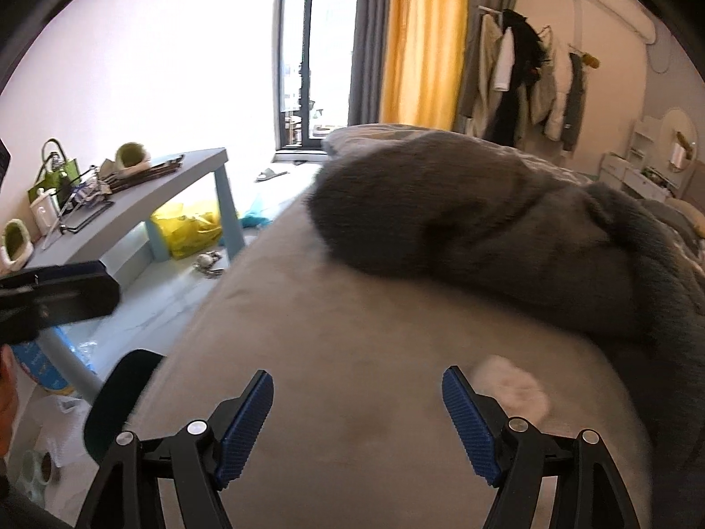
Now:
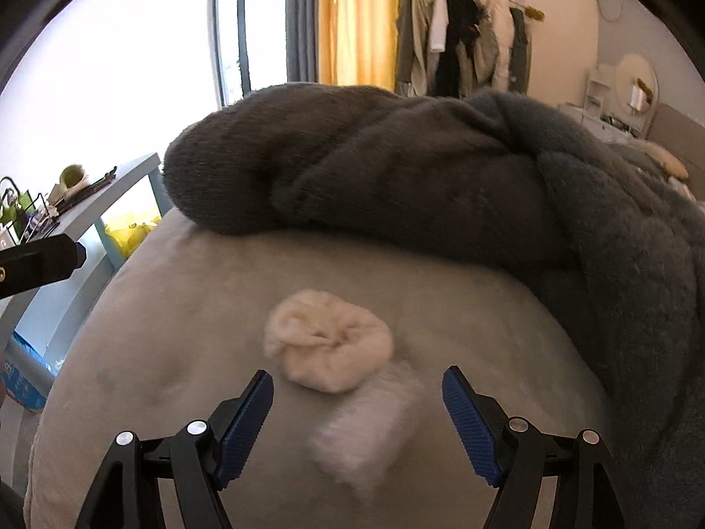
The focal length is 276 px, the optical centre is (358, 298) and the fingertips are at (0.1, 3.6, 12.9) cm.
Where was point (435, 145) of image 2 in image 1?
[580, 239]
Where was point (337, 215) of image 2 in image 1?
[500, 284]
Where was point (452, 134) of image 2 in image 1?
[586, 228]
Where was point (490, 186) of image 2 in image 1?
[603, 276]
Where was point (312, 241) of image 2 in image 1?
[456, 297]
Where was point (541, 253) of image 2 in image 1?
[623, 331]
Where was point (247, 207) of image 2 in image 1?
[407, 255]
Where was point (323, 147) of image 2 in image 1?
[495, 217]
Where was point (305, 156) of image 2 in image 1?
[482, 223]
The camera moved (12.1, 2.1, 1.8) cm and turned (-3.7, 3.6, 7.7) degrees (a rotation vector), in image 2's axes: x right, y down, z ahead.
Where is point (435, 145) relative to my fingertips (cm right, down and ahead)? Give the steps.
Match in image 1: (580, 239)
Lens distortion: too large to triangulate
Estimated depth ≈ 17.3 cm
Right of the camera ≈ 5.7 cm
Down from the camera ≈ -11.1 cm
Offset = (right, down, depth) - fingertips = (5.7, -11.1, 17.3) - (0.1, 3.6, 12.9) = (5.6, -14.7, 4.4) cm
Is that point where the fingertips would close? no
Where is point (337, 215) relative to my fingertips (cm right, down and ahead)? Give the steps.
Match in image 1: (500, 284)
Lens distortion: too large to triangulate
Estimated depth ≈ 20.0 cm
Right of the camera ≈ -1.5 cm
Down from the camera ≈ -6.2 cm
Offset = (right, down, depth) - fingertips = (-1.5, -6.2, 20.0) - (0.1, 3.6, 12.9) = (-1.6, -9.8, 7.1) cm
Is that point where the fingertips would close? no
